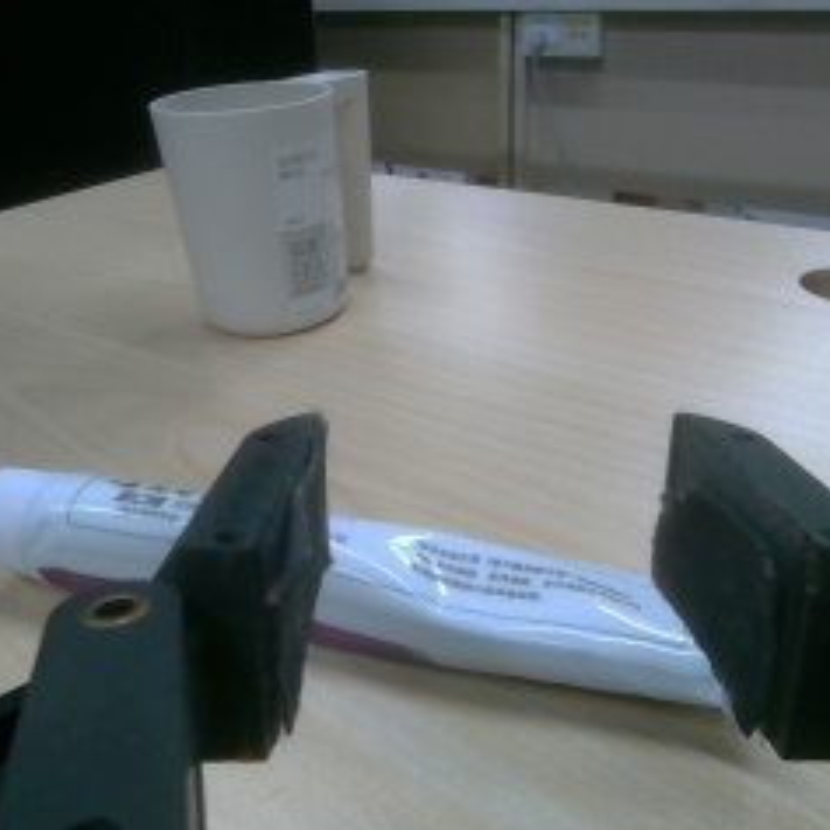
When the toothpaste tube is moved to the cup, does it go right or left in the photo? Left
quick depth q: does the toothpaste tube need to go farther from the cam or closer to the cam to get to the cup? Farther
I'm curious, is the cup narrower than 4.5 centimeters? No
